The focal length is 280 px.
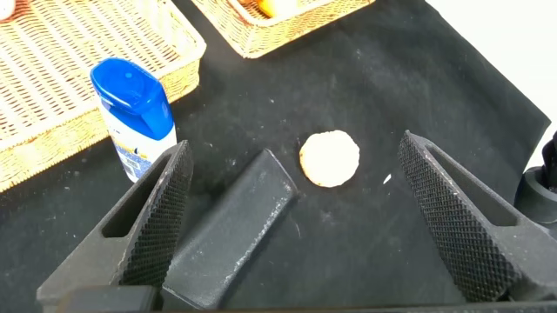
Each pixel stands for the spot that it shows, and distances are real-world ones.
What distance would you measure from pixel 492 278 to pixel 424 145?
51 mm

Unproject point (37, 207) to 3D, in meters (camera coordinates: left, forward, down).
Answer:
(0.229, 0.271, 0.051)

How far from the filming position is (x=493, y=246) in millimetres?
74

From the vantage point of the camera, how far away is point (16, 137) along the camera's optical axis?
0.233 m

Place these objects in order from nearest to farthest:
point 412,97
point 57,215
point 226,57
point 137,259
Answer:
point 137,259, point 57,215, point 226,57, point 412,97

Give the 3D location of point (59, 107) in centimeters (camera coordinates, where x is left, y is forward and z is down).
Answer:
(23.6, 30.8, -5.3)

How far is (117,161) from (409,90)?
1.625 feet

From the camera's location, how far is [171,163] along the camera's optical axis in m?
0.102

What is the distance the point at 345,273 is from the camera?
343 mm

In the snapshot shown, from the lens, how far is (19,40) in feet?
1.059

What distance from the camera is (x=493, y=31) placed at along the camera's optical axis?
2.130ft

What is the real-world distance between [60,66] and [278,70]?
28.3 cm

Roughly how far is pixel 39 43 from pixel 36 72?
0.141 ft

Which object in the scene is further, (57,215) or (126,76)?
(57,215)

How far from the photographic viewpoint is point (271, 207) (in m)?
0.316

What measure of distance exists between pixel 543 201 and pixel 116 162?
2.187ft

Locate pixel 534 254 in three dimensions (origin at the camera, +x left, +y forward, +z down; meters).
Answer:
(-0.066, 0.070, 0.025)

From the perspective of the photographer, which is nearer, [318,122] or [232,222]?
[232,222]

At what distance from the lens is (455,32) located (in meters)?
0.667

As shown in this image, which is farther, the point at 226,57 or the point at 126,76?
the point at 226,57

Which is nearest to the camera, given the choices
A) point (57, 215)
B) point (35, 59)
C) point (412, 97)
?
point (57, 215)

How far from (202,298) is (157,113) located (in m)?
0.176

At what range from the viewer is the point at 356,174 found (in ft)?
1.342
